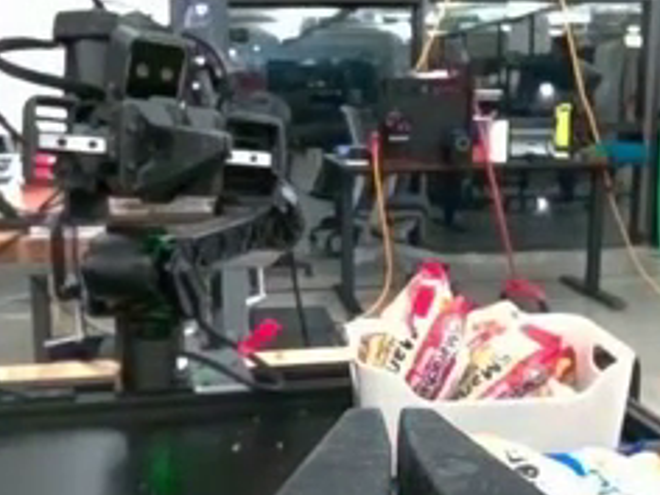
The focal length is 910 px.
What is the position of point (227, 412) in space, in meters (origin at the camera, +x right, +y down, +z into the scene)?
(-0.075, 0.122, 0.670)

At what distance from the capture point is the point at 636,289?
3.91 metres

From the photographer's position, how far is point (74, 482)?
0.56m

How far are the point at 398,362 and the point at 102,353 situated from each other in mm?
308

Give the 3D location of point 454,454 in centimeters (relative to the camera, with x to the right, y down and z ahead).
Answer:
(1.2, 2.0, 8.9)

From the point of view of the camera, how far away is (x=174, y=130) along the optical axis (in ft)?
1.88

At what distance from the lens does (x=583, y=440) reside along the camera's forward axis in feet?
2.04

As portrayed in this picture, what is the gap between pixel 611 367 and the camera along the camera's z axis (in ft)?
2.04

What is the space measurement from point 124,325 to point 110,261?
6.5cm

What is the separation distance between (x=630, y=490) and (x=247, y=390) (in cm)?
38.7

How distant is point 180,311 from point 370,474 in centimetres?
66.0

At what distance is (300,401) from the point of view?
2.275ft

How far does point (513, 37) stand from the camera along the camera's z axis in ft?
13.81

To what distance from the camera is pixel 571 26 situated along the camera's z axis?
4284 mm

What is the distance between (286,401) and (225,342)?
8.6 cm

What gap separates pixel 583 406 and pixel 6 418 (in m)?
0.41

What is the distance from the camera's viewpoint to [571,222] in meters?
4.44

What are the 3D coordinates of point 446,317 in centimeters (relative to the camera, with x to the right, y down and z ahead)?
(8.1, 4.9, 63.4)
